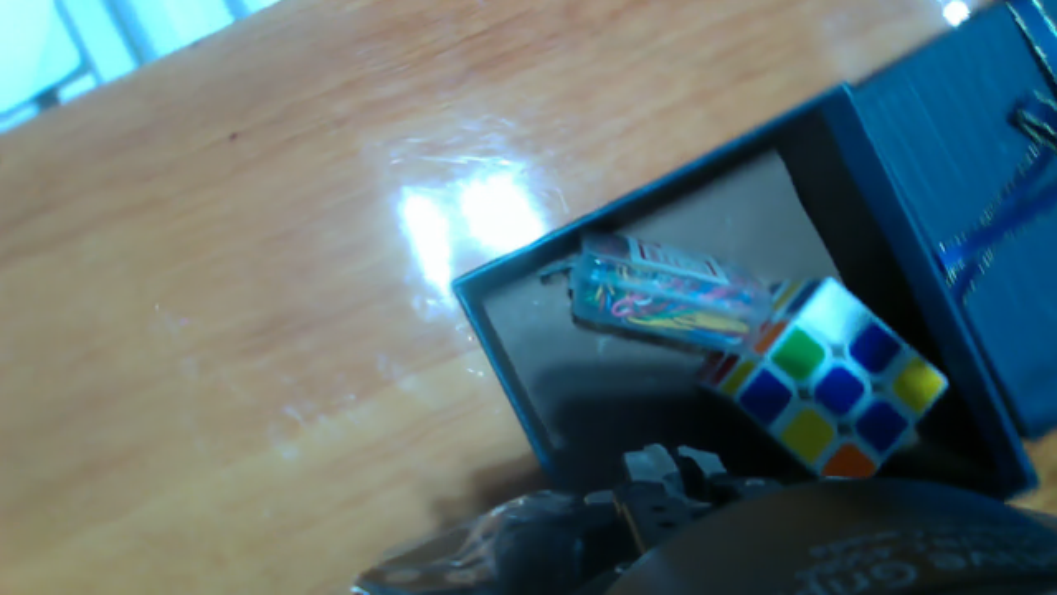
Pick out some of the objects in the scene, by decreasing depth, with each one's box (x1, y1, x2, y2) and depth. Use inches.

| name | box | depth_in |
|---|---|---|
| blue box lid | [856, 7, 1057, 438] | 11.2 |
| dark blue box | [454, 86, 1037, 497] | 10.7 |
| clear plastic tube | [571, 235, 771, 349] | 10.3 |
| rubik's cube | [699, 279, 948, 478] | 10.2 |

